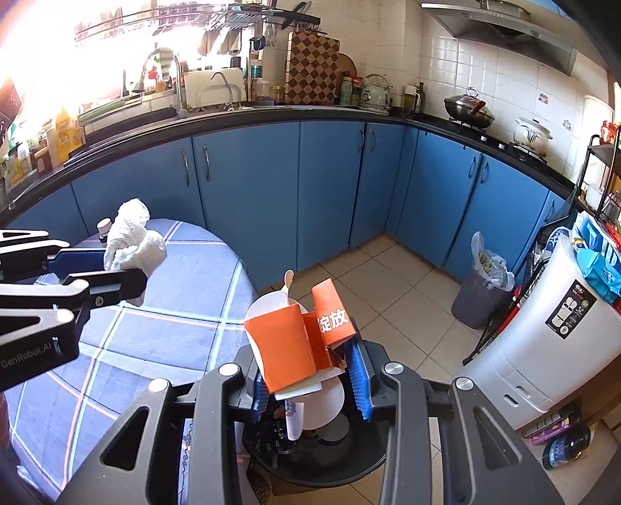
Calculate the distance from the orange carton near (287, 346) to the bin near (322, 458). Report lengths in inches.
16.9 in.

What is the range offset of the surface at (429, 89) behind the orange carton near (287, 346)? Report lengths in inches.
44.8 in.

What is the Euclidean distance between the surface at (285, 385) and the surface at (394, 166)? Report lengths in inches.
53.1 in.

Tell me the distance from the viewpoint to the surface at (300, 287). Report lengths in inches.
45.4 in.

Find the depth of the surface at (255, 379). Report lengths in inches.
3.1 in.

